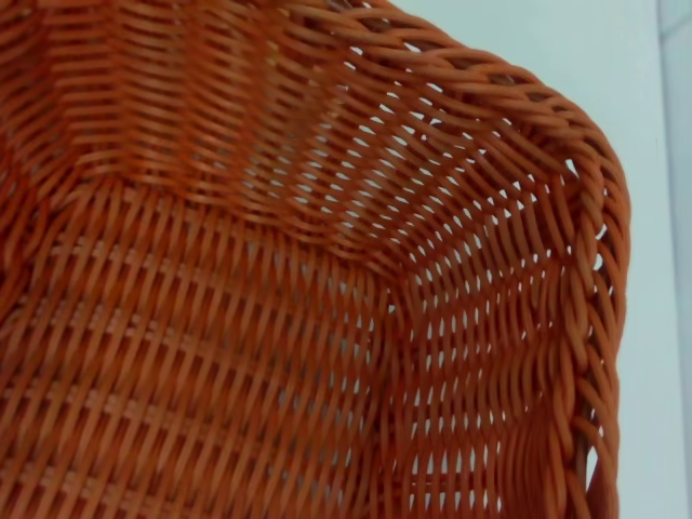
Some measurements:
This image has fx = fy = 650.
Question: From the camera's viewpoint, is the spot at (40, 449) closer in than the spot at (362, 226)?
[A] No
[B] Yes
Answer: [B] Yes

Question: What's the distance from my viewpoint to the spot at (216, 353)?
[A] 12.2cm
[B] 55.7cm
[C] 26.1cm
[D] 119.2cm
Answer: [C] 26.1cm

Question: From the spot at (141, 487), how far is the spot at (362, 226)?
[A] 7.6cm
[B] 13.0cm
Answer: [B] 13.0cm

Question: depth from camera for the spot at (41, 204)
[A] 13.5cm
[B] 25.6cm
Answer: [B] 25.6cm

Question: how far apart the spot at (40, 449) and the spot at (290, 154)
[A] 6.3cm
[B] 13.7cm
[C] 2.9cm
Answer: [B] 13.7cm

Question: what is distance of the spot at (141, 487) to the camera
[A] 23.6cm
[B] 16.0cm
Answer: [A] 23.6cm

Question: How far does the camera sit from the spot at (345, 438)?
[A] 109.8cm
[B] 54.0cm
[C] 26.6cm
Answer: [C] 26.6cm

